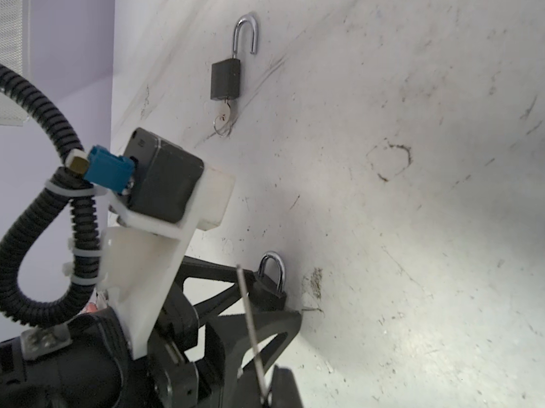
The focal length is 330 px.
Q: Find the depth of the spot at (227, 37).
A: 28.4 cm
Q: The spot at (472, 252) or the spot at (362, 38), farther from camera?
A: the spot at (362, 38)
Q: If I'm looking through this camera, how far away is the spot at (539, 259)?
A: 12.6 cm
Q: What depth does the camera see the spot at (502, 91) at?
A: 13.4 cm
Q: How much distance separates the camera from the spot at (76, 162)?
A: 13.0 cm
